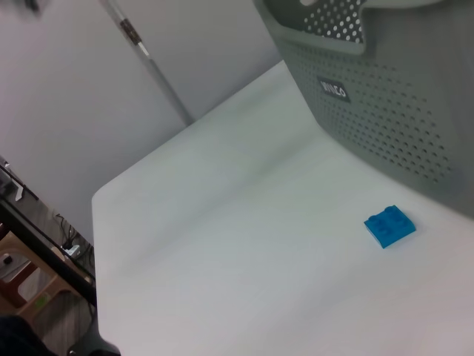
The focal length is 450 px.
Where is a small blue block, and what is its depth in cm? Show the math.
Position in the image: (390, 225)
Endpoints: (373, 234), (406, 216)
Apparent size = √((406 − 373)² + (234 − 216)²) = 38 px
Real size ≈ 3.1 cm
Distance from the camera = focal length × real size ÷ apparent size = 450 × 3.1 ÷ 38 = 36.7 cm
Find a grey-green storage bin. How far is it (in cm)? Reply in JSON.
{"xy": [381, 68], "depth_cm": 30.2}
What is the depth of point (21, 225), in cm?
122.7
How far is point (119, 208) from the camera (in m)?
0.703
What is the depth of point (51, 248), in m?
1.310
